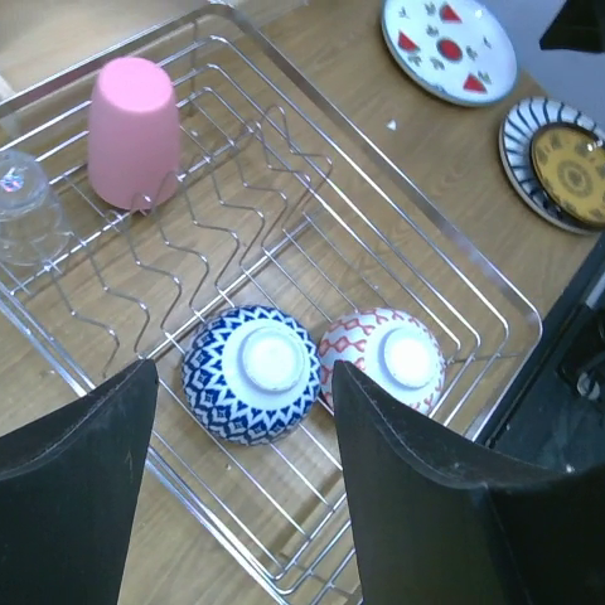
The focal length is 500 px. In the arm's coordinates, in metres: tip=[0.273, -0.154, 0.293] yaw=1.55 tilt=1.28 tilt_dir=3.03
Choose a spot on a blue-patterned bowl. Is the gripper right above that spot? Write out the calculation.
Blue-patterned bowl: pixel (251, 366)
Where the gripper would land: (162, 458)
Error right in the image ≈ 0.052 m
Error up in the image ≈ 0.058 m
Image right, in the arm's axes = (cos(yaw), sin(yaw)) = (cos(1.55), sin(1.55)) = (0.021, 1.000)
Image up, in the arm's axes = (-sin(yaw), cos(yaw)) = (-1.000, 0.021)
Move = error right · image right + error up · image up = 0.052 · (0.021, 1.000) + 0.058 · (-1.000, 0.021) = (-0.057, 0.053) m
Goal = tip + move = (0.273, -0.154) + (-0.057, 0.053) = (0.216, -0.101) m
Distance to move = √((-0.057)² + 0.053²) = 0.078 m
Lined up (within 0.02 m)? 0.078 ≥ 0.02, so no
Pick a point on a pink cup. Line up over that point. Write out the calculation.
Pink cup: pixel (132, 139)
Where the gripper would land: (162, 458)
Error right in the image ≈ -0.047 m
Error up in the image ≈ 0.213 m
Image right, in the arm's axes = (cos(yaw), sin(yaw)) = (cos(1.55), sin(1.55)) = (0.021, 1.000)
Image up, in the arm's axes = (-sin(yaw), cos(yaw)) = (-1.000, 0.021)
Move = error right · image right + error up · image up = -0.047 · (0.021, 1.000) + 0.213 · (-1.000, 0.021) = (-0.214, -0.043) m
Goal = tip + move = (0.273, -0.154) + (-0.214, -0.043) = (0.059, -0.197) m
Distance to move = √((-0.214)² + (-0.043)²) = 0.218 m
Lined up before the move (within 0.02 m)? 0.218 ≥ 0.02, so no
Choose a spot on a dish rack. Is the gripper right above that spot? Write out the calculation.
Dish rack: pixel (293, 217)
Where the gripper would land: (162, 458)
Error right in the image ≈ 0.114 m
Error up in the image ≈ 0.240 m
Image right, in the arm's axes = (cos(yaw), sin(yaw)) = (cos(1.55), sin(1.55)) = (0.021, 1.000)
Image up, in the arm's axes = (-sin(yaw), cos(yaw)) = (-1.000, 0.021)
Move = error right · image right + error up · image up = 0.114 · (0.021, 1.000) + 0.240 · (-1.000, 0.021) = (-0.238, 0.119) m
Goal = tip + move = (0.273, -0.154) + (-0.238, 0.119) = (0.035, -0.035) m
Distance to move = √((-0.238)² + 0.119²) = 0.266 m
Lined up (within 0.02 m)? 0.266 ≥ 0.02, so no
